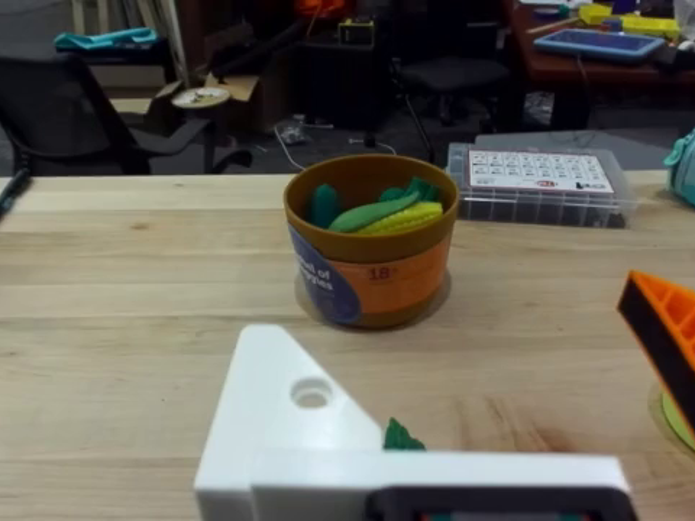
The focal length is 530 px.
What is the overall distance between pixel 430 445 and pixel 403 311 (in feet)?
0.365

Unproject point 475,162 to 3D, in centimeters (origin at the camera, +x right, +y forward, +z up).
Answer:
(14.8, 60.4, 11.3)

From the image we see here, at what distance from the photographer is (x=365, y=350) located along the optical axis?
41.3 centimetres

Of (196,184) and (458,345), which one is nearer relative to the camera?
(458,345)

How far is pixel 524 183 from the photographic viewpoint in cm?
55.9

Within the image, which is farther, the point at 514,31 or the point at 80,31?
the point at 80,31

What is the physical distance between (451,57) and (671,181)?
2440mm

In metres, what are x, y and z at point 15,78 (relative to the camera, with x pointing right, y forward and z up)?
(-0.847, 1.401, 0.464)

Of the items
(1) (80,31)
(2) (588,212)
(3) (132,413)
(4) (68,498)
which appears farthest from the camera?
(1) (80,31)

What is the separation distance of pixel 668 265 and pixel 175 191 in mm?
546

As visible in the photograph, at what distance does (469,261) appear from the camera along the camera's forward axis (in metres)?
0.507

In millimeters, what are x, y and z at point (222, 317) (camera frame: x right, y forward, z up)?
(-106, 454, -49)

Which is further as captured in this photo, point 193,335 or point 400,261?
point 193,335

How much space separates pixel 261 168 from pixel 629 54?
1900mm

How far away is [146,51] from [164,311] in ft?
9.756

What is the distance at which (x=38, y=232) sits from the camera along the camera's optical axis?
58.3 cm

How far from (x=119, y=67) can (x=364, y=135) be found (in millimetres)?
1416

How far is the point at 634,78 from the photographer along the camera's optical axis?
1348mm

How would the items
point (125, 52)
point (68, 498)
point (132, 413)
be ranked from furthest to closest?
point (125, 52)
point (132, 413)
point (68, 498)

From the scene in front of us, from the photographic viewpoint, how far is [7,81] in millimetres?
1422

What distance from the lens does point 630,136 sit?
163.2cm

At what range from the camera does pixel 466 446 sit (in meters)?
0.340

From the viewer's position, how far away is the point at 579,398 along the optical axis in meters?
0.365
